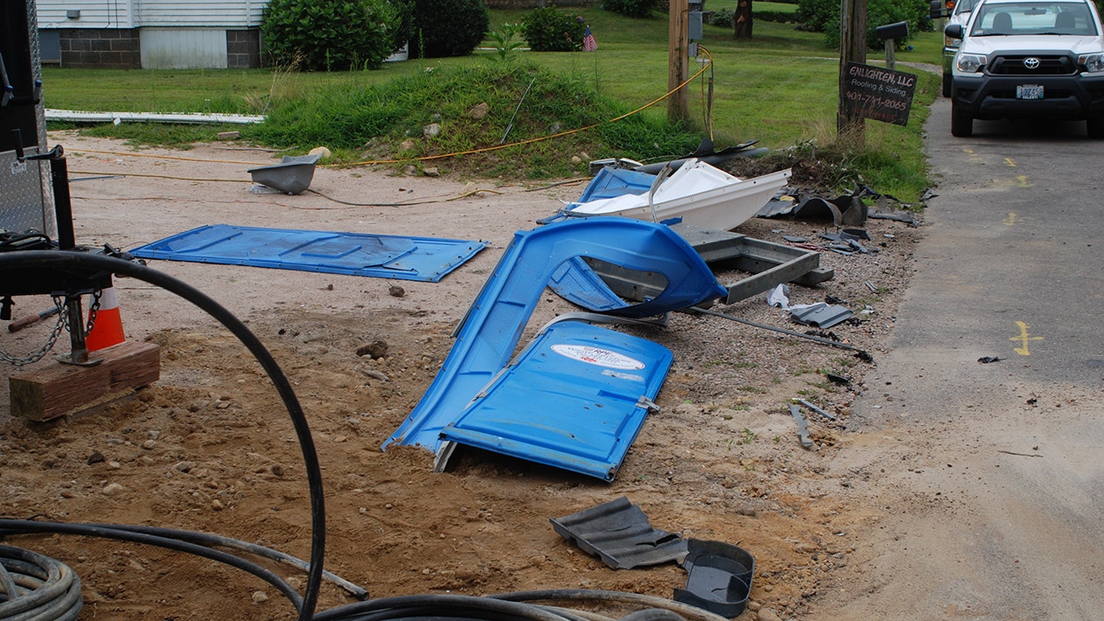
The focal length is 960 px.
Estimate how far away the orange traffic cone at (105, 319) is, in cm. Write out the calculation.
Edges: (103, 289), (113, 345)
Physical span ≈ 28.9 cm
Span in pixels = sqrt((113 - 103)^2 + (345 - 289)^2) = 57 px
Depth = focal length * physical span / span in pixels = 960 * 28.9 / 57 = 486.7 cm
